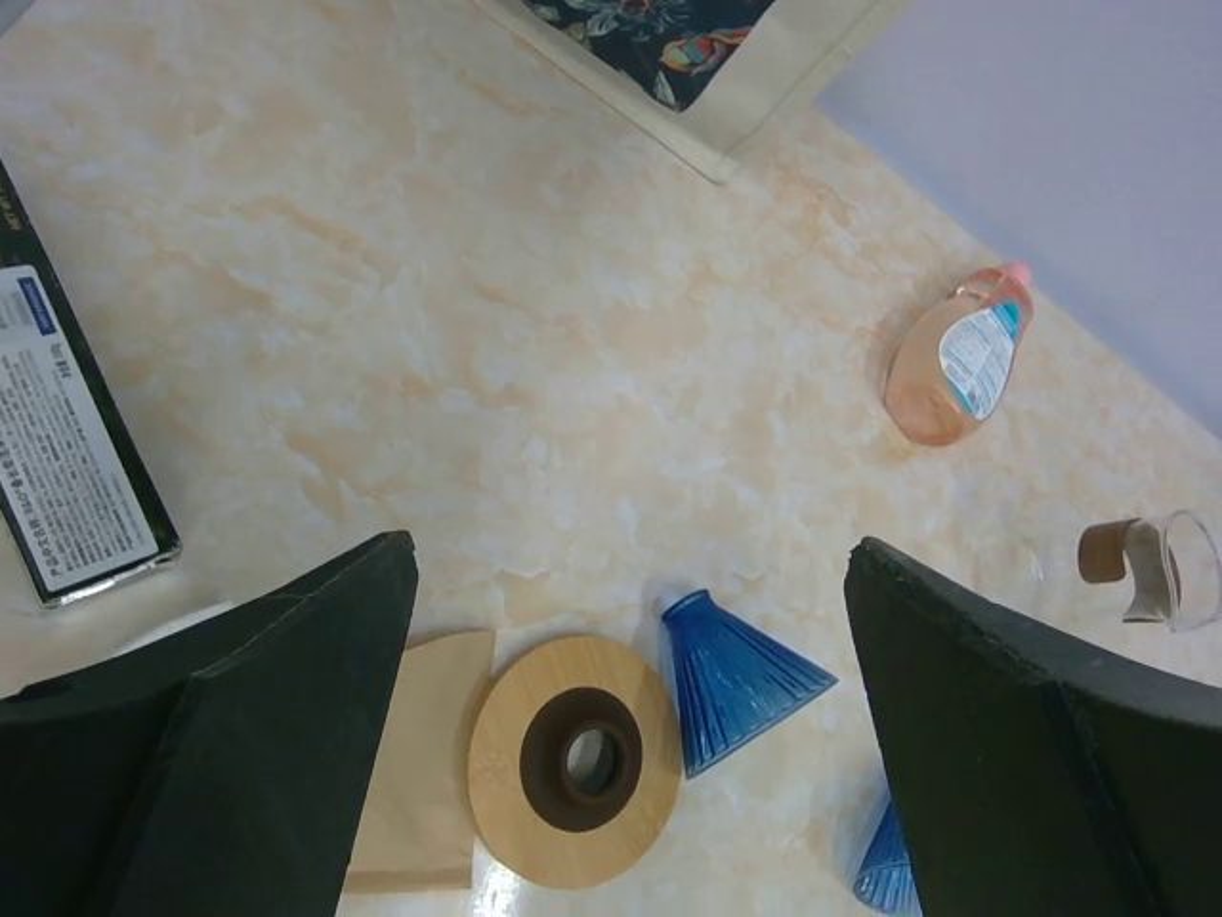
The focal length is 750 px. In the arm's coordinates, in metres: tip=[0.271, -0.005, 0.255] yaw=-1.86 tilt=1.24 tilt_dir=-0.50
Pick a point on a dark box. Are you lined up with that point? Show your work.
Dark box: pixel (73, 447)
Where the gripper would land if it went straight down: (373, 637)
Gap right in the picture ≈ -0.125 m
Gap up in the picture ≈ 0.061 m
Picture right, in the arm's axes = (cos(yaw), sin(yaw)) = (cos(-1.86), sin(-1.86)) = (-0.285, -0.958)
Picture up, in the arm's axes = (-sin(yaw), cos(yaw)) = (0.958, -0.285)
Move = gap right × picture right + gap up × picture up = -0.125 × (-0.285, -0.958) + 0.061 × (0.958, -0.285) = (0.094, 0.102) m
Goal = tip + move = (0.271, -0.005) + (0.094, 0.102) = (0.365, 0.097) m
Length of the move = √(0.094² + 0.102²) = 0.139 m
Lined up (within 0.02 m)? 0.139 ≥ 0.02, so no
